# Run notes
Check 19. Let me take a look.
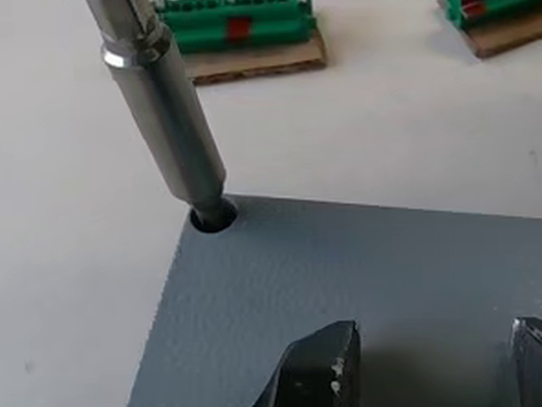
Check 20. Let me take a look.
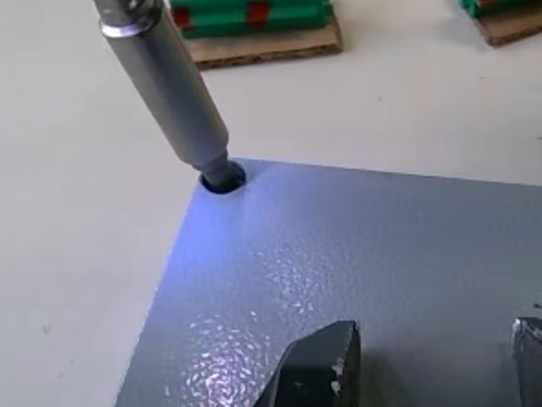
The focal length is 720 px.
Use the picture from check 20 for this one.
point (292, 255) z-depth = 11.6 centimeters
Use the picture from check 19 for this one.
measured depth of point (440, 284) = 10.7 centimeters
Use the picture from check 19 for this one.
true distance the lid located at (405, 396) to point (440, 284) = 1.9 centimeters
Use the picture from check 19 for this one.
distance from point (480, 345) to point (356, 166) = 10.2 centimeters
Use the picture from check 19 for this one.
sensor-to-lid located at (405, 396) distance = 9.7 centimeters
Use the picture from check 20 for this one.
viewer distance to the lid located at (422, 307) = 10.6 centimeters
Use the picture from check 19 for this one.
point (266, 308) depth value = 10.9 centimeters
